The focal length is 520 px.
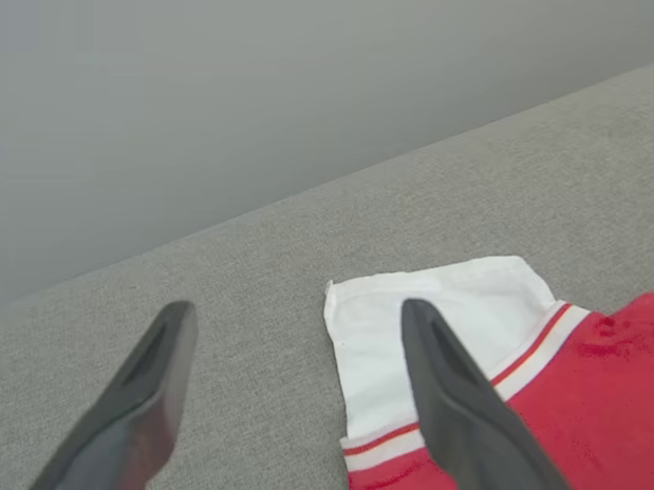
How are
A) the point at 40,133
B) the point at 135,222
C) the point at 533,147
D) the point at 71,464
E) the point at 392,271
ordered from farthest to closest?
the point at 135,222, the point at 40,133, the point at 533,147, the point at 392,271, the point at 71,464

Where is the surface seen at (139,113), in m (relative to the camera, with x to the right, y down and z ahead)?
(-0.199, -0.141, 0.541)

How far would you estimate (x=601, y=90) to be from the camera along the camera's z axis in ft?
1.739

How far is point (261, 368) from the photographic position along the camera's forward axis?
0.994ft

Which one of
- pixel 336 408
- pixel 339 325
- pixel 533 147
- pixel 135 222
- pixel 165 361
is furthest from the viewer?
pixel 135 222

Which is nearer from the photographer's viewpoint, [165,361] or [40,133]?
[165,361]

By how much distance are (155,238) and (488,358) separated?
482 millimetres

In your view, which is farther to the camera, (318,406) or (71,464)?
(318,406)

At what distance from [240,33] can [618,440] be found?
478mm

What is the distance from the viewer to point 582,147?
444 millimetres

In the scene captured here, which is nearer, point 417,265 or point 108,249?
point 417,265

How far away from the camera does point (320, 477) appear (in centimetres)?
25.6

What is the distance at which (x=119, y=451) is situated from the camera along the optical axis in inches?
2.69

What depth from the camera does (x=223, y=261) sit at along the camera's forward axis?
37.7 cm

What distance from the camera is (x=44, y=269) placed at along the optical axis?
0.616m

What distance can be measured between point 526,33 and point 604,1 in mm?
122

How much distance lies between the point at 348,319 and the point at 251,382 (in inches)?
2.74

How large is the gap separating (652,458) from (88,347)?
0.323m

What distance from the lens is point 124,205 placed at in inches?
23.79

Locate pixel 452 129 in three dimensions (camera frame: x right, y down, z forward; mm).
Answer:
(175, -162, 757)

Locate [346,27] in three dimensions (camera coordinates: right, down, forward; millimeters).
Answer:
(20, -238, 584)

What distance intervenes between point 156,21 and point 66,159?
0.577ft

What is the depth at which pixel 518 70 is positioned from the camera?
29.12 inches
